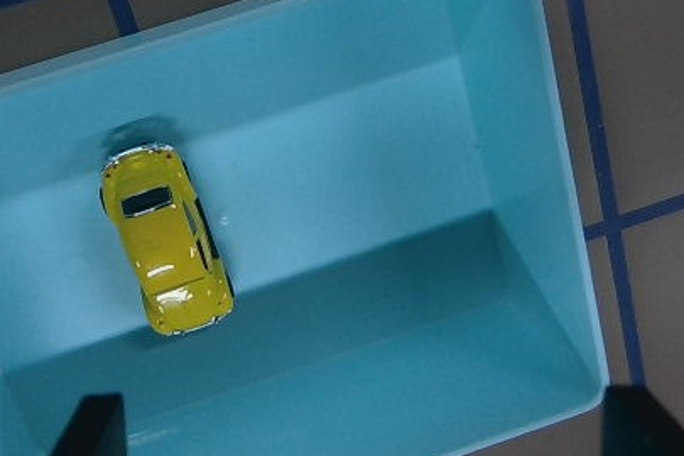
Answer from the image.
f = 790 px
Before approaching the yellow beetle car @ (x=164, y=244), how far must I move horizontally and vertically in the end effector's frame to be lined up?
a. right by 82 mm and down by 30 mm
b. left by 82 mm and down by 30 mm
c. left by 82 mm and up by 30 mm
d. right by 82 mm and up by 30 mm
b
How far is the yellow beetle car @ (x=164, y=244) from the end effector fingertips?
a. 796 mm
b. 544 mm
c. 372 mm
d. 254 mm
d
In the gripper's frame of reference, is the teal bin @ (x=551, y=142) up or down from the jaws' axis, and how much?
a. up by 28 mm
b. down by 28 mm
a
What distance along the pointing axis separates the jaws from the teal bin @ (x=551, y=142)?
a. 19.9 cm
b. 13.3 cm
a
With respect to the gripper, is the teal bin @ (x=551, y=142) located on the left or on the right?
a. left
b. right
b
